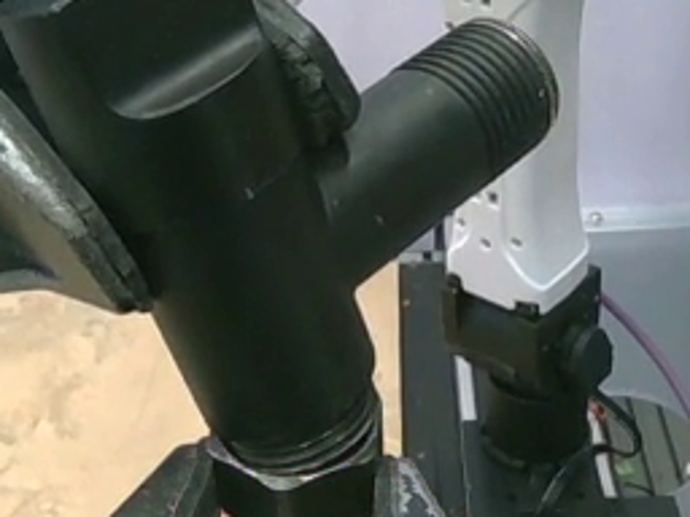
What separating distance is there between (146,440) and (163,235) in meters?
0.620

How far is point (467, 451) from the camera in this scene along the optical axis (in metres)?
0.669

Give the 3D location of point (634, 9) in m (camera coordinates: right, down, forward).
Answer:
(0.221, -0.190, 0.807)

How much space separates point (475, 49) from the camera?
0.460 feet

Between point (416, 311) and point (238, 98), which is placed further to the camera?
point (416, 311)

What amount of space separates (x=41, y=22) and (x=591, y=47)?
771 mm

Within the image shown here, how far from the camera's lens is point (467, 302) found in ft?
1.910

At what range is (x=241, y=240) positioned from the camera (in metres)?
0.114

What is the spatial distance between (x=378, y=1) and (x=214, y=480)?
2.366 feet

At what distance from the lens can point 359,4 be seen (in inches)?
32.07

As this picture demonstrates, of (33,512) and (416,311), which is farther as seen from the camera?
(416,311)

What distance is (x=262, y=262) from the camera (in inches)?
4.58

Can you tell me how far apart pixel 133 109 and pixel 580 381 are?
50.1 centimetres

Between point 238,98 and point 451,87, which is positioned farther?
point 451,87

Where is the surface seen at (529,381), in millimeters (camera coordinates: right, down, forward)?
(102, 68, 579)

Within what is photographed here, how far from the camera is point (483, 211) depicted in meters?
0.538

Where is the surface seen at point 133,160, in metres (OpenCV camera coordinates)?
(-0.021, -0.010, 0.107)

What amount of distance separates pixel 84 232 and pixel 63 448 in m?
0.633

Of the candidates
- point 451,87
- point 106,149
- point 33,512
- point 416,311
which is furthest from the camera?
point 416,311

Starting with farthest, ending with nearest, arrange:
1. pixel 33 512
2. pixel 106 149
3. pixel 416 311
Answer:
pixel 416 311
pixel 33 512
pixel 106 149

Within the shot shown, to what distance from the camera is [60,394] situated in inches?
29.80

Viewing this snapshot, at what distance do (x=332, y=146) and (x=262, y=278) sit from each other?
20 millimetres

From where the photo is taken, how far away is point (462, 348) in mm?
603
